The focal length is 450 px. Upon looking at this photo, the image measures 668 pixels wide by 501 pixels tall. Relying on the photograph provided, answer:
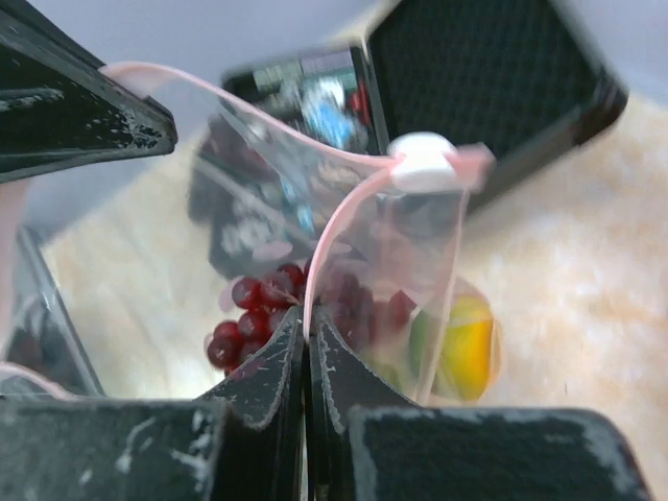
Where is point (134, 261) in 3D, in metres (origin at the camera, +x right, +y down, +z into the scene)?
(-0.262, 0.014, 0.583)

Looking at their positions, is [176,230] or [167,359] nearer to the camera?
[167,359]

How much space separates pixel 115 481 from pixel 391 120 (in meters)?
0.546

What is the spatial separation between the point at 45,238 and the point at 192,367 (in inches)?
13.48

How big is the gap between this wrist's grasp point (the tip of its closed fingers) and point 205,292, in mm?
413

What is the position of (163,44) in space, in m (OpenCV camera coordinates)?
(-0.243, -0.293, 0.633)

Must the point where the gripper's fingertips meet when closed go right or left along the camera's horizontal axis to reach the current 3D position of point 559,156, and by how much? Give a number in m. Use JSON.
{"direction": "right", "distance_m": 0.196}

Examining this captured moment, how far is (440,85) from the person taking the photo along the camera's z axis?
0.506 meters

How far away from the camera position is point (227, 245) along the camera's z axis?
1.642ft

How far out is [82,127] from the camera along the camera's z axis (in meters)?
0.144

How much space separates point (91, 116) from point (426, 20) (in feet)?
1.699

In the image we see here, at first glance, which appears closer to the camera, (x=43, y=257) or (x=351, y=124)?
(x=351, y=124)

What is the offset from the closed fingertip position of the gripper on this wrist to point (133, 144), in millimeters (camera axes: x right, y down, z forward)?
(-60, -58, 3)

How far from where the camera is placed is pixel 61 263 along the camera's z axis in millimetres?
608

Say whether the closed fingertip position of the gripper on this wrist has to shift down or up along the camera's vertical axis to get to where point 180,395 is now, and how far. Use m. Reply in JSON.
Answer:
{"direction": "down", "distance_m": 0.133}

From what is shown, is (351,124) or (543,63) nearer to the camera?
(543,63)

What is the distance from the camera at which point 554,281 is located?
0.455 m

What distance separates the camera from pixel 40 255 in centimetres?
62.4

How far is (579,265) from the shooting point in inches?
18.05

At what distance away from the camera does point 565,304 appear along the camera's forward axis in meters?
0.442

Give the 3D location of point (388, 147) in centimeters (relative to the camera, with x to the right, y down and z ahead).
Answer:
(6.1, -11.6, 51.1)

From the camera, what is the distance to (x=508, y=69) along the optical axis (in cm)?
43.5

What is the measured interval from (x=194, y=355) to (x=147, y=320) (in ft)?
0.272

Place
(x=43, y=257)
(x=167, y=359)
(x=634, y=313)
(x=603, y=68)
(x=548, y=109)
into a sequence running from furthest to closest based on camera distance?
(x=43, y=257)
(x=167, y=359)
(x=634, y=313)
(x=548, y=109)
(x=603, y=68)

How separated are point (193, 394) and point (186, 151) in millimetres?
362

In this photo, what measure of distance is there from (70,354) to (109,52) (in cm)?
39.5

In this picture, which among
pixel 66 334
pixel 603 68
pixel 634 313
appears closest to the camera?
pixel 603 68
